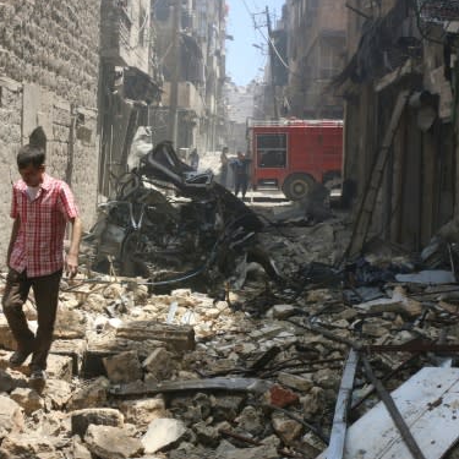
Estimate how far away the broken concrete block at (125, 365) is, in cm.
506.2
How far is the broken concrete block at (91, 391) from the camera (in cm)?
465.6
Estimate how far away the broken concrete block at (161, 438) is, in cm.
409.4
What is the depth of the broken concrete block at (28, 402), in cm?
455.1
